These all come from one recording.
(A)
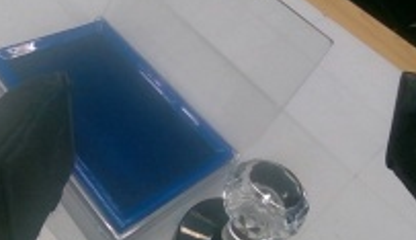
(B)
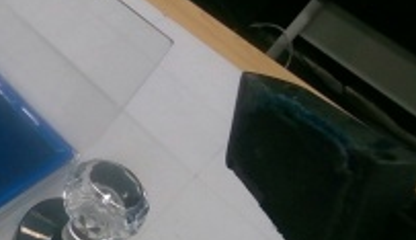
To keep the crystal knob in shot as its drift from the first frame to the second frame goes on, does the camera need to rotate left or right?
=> Left
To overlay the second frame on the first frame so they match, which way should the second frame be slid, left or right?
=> Right
